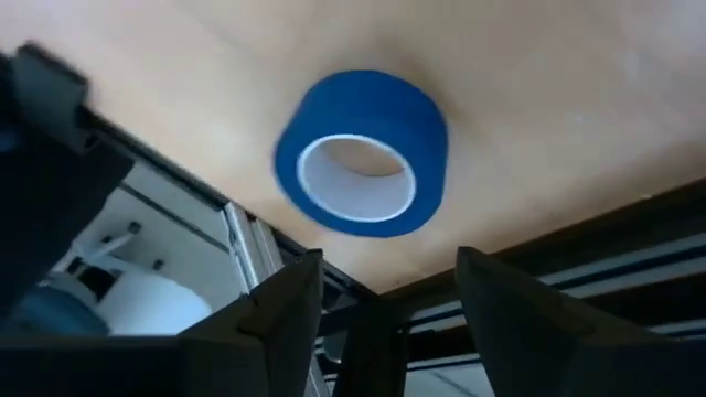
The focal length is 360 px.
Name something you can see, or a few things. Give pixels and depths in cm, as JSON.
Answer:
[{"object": "blue tape roll", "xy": [362, 154], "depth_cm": 14.9}]

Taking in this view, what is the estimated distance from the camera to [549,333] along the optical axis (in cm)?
6.3

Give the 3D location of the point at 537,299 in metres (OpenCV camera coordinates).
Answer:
(0.037, 0.019, 0.071)

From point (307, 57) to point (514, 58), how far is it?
0.066 meters

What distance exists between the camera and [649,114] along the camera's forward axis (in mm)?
107

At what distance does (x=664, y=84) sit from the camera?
0.100 meters

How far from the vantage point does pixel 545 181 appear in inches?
5.34

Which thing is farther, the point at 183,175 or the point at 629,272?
the point at 183,175

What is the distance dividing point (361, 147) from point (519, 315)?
9.1cm

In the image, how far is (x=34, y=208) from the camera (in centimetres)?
19.3

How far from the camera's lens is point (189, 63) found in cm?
13.6

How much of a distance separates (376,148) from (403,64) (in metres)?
0.037

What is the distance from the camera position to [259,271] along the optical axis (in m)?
0.194

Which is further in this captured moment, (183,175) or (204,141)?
(183,175)

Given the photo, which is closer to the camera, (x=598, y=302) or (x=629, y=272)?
(x=629, y=272)

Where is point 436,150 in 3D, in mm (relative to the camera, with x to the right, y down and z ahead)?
(27, -17, 118)

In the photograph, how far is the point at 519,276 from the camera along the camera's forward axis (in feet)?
0.270

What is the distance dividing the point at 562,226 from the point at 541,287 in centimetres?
8.9
